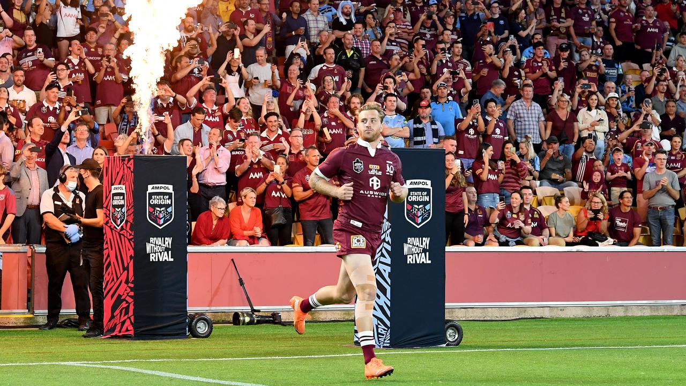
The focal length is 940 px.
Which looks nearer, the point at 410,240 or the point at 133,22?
the point at 410,240

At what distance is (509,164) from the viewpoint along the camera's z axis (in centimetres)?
1966

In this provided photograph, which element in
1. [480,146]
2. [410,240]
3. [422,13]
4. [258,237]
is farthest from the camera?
[422,13]

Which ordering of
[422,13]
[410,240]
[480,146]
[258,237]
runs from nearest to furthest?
[410,240] → [258,237] → [480,146] → [422,13]

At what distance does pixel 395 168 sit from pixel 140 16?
922 cm

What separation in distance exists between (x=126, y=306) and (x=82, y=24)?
31.1ft

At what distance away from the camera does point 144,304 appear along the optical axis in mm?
11680

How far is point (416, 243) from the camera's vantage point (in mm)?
11102

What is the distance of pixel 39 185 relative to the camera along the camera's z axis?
15.4 m

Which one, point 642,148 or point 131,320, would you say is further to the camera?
point 642,148

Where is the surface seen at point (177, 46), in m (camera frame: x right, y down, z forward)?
(-3.28, -2.89, 18.72)

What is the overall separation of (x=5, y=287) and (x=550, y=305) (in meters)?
9.18

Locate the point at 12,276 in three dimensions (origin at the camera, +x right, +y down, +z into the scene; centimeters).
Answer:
(-495, 125, 1414)

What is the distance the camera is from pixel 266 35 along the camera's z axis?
822 inches

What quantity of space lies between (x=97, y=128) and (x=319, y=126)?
425cm

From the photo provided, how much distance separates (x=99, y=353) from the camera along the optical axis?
10.1 metres

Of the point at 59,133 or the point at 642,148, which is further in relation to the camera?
the point at 642,148

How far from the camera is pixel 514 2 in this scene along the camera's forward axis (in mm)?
25172

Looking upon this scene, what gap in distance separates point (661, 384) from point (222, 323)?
8.58m

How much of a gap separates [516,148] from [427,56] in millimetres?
2999

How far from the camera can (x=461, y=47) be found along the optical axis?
2248 cm

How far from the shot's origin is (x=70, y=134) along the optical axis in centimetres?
1681

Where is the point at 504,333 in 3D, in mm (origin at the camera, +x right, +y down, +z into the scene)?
(2366, 2052, 13828)
